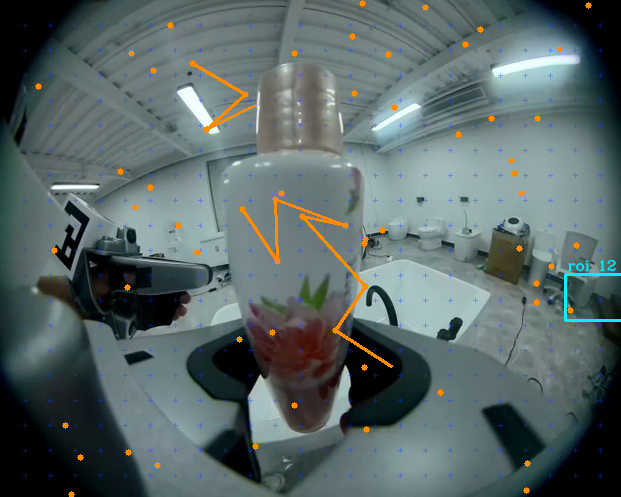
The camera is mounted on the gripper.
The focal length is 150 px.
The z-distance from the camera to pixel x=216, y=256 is 2.91 m.
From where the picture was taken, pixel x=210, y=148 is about 2.65 m away.
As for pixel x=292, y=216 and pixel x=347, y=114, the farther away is pixel x=347, y=114.
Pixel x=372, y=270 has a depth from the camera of 1.09 m.
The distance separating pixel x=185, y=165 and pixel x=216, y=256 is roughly 2.49 m.
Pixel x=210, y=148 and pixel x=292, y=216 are 4.14 m apart.
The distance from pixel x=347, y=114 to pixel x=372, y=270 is 3.21 m.
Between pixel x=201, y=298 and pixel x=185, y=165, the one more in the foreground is pixel x=201, y=298.
